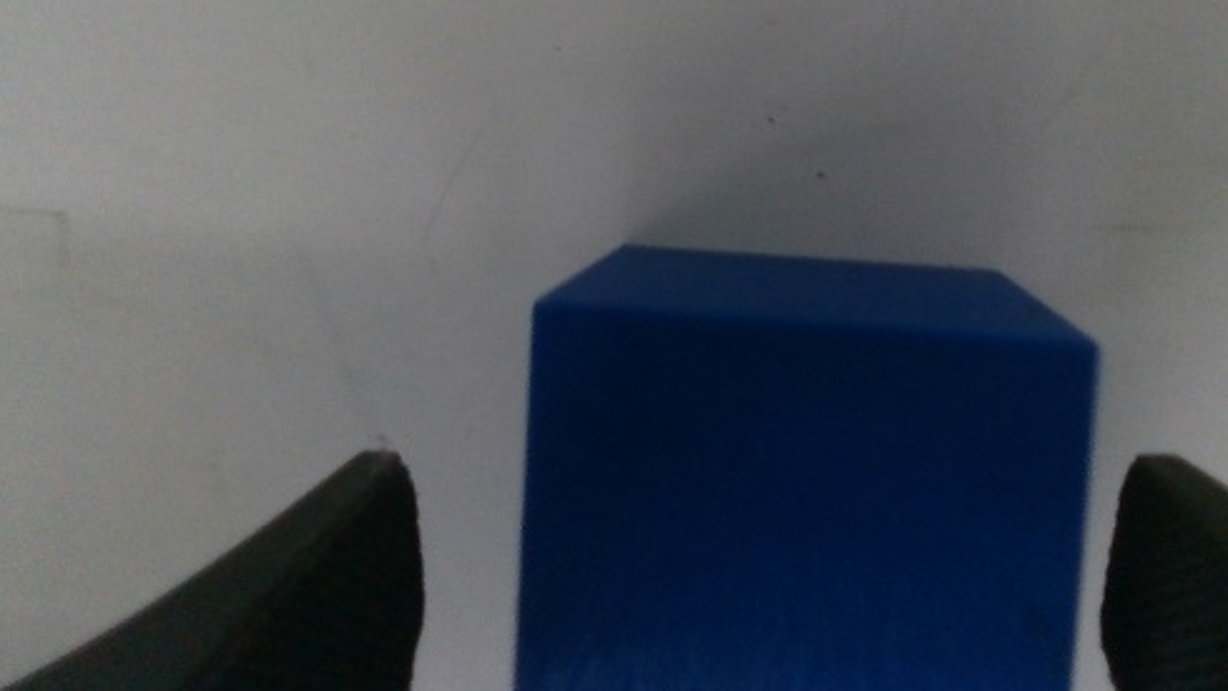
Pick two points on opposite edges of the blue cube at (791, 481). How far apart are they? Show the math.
Real span ≈ 5.2 cm
Edge pixels: (528, 468), (1082, 497)
Span in the image = √((1082 − 528)² + (497 − 468)²) = 555 px
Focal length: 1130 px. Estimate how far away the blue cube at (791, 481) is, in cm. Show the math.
Distance from the camera = focal length × real span ÷ span in the image = 1130 × 5.2 ÷ 555 = 10.6 cm
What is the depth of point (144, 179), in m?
0.161
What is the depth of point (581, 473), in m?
0.108
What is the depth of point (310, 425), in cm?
16.2
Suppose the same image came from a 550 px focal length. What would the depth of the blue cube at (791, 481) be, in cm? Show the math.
Distance from the camera = focal length × real span ÷ span in the image = 550 × 5.2 ÷ 555 = 5.2 cm
